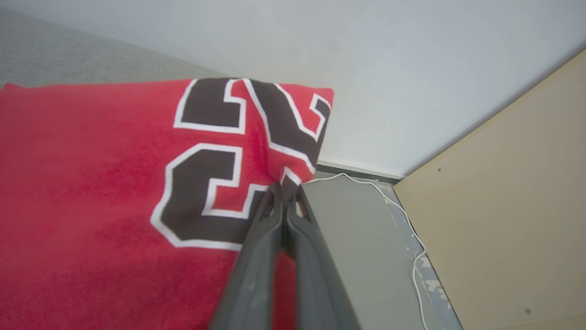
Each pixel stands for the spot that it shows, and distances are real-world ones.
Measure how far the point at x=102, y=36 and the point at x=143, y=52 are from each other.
Approximately 0.034 metres.
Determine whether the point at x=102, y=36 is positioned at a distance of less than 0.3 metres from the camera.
Yes
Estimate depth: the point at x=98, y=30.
The depth is 0.196 metres.
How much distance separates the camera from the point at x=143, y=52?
0.209 metres or so.
